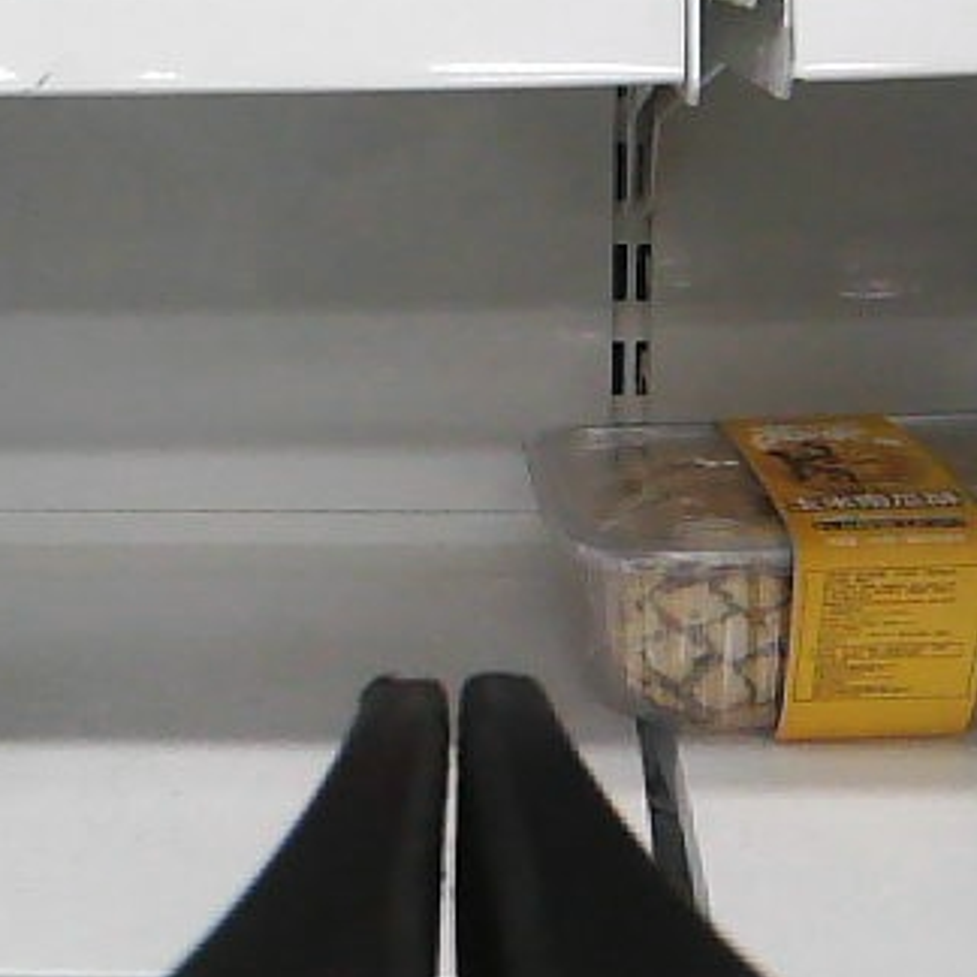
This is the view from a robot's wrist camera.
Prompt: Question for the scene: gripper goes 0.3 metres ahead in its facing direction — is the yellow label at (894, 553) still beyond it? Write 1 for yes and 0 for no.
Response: 1

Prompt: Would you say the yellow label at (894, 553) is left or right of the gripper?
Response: Right

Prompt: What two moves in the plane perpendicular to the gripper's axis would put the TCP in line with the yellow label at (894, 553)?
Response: Right by 0.159 metres, then down by 0.165 metres

